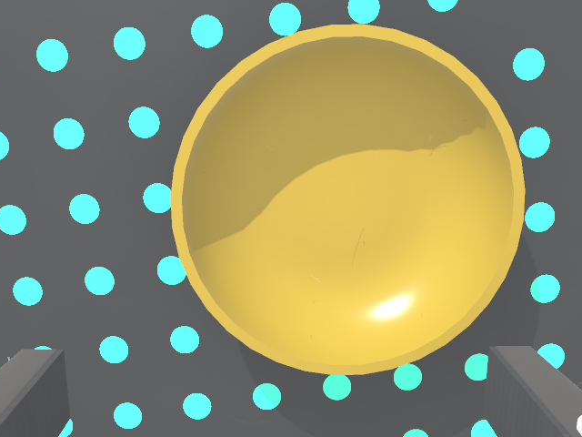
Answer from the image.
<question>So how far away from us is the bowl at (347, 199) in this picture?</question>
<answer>168 millimeters</answer>
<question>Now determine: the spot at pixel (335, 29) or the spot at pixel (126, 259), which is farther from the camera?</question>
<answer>the spot at pixel (126, 259)</answer>
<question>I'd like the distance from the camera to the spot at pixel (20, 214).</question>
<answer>171 millimeters</answer>
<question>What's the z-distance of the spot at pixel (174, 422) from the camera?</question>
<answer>183 millimeters</answer>
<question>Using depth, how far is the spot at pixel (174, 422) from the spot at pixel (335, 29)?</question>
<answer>132 millimeters</answer>
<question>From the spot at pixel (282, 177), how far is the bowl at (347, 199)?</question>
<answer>21 millimeters</answer>
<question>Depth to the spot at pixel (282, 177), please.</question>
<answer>166 millimeters</answer>
